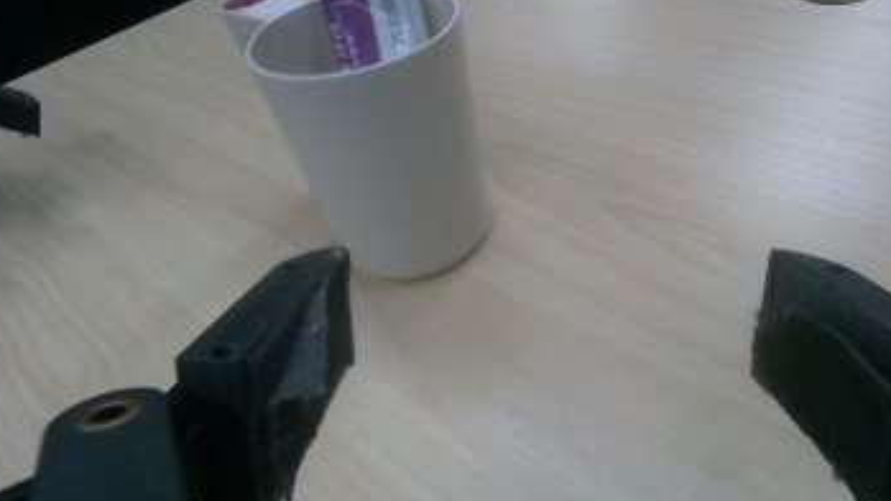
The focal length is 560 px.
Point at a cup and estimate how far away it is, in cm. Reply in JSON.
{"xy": [376, 121], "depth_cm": 18.2}
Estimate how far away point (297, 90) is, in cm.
17.3
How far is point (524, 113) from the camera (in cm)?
31.8
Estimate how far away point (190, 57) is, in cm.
45.4
